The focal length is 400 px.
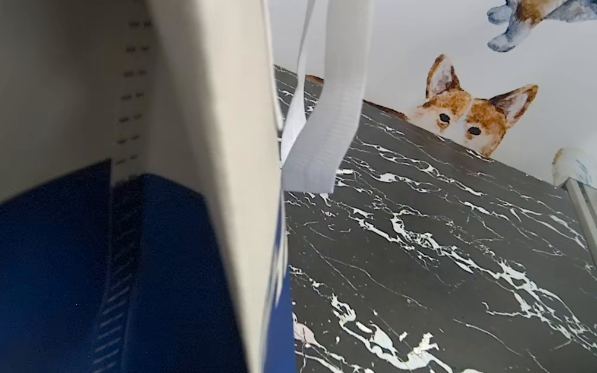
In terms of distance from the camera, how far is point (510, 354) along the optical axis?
1.094 ft

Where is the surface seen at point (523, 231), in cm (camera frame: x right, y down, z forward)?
(25.3, 4.8, 48.2)

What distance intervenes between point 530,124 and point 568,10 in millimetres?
149

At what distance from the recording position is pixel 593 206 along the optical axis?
23.05 inches

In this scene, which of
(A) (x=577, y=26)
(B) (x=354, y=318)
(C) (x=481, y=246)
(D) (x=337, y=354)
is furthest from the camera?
(A) (x=577, y=26)

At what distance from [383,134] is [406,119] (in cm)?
12.9

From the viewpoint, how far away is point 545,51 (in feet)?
1.880

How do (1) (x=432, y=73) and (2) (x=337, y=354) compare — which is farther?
(1) (x=432, y=73)

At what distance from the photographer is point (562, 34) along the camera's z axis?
55.7 centimetres

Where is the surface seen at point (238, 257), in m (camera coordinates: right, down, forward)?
(-0.011, 0.012, 0.073)

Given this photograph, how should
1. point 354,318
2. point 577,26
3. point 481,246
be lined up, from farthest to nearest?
point 577,26, point 481,246, point 354,318

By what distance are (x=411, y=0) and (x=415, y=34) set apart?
0.150 ft

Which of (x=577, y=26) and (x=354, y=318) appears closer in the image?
(x=354, y=318)

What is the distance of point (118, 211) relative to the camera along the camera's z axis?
0.289 feet

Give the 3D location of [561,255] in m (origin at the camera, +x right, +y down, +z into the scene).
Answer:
(0.284, 0.070, 0.466)

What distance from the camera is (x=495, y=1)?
565mm

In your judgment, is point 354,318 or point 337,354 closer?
point 337,354

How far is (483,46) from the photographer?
0.593 metres

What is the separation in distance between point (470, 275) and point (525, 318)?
52 millimetres

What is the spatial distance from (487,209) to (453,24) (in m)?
0.264

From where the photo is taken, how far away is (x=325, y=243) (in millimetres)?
356

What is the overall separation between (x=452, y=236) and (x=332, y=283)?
0.169 metres

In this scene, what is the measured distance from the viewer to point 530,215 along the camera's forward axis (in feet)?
1.693
